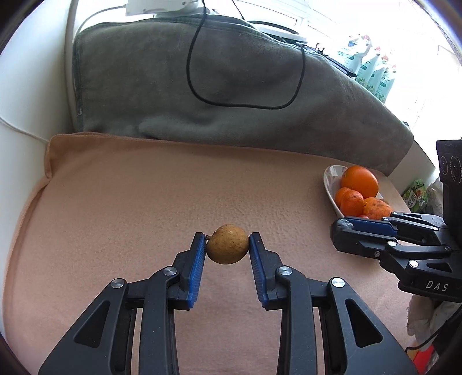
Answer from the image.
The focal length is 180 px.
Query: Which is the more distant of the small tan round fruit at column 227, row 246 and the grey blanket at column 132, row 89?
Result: In this photo, of the small tan round fruit at column 227, row 246 and the grey blanket, the more distant one is the grey blanket.
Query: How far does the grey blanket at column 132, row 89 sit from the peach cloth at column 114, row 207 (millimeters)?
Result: Going straight from the peach cloth at column 114, row 207 to the grey blanket at column 132, row 89 covers 164 mm.
